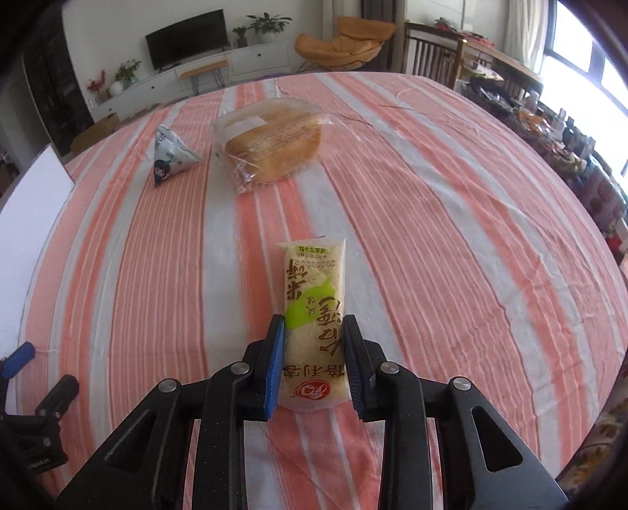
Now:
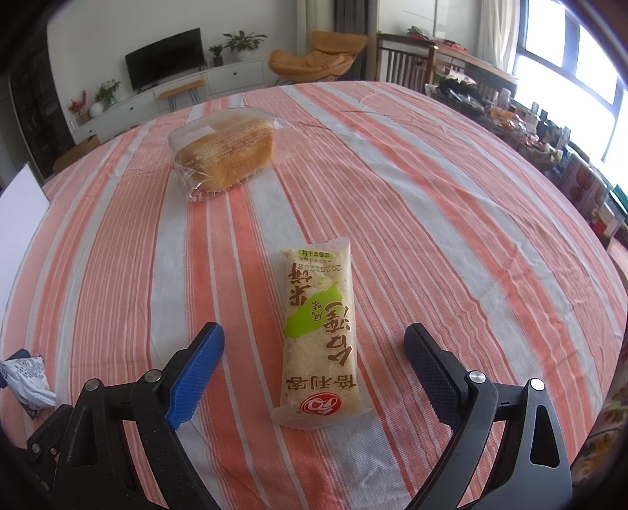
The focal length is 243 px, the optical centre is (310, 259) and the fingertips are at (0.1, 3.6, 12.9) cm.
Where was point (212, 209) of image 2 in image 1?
[262, 201]
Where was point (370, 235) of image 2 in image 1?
[416, 239]
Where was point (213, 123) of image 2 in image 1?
[261, 114]
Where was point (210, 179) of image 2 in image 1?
[261, 171]
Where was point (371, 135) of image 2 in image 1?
[410, 134]
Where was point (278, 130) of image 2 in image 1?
[327, 126]
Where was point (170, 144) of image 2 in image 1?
[216, 131]
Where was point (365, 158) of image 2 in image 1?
[407, 158]
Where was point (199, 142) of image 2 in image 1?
[251, 134]
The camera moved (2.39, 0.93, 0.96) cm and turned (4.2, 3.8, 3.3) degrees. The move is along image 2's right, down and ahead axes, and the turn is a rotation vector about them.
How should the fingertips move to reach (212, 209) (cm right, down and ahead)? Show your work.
In image 1: (262, 201)
Lens distortion: too large to triangulate
Estimated depth ≈ 17.7 cm
Right of the camera ≈ -7.7 cm
Down from the camera ≈ -4.0 cm
From the fingertips = (right, down, depth) − fingertips = (-7.7, -4.0, 17.7) − (0.1, 3.6, 12.9) = (-7.8, -7.6, 4.8) cm
Between the fingers? no
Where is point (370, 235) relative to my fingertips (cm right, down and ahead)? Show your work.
In image 1: (416, 239)
Lens distortion: too large to triangulate
Estimated depth ≈ 15.6 cm
Right of the camera = (x − centre x) × depth / focal length = (370 − 310) × 15.6 / 243 = 3.9 cm
Down from the camera = (y − centre y) × depth / focal length = (235 − 259) × 15.6 / 243 = -1.5 cm
From the fingertips = (right, down, depth) − fingertips = (3.9, -1.5, 15.6) − (0.1, 3.6, 12.9) = (3.8, -5.1, 2.7) cm
Between the fingers? no
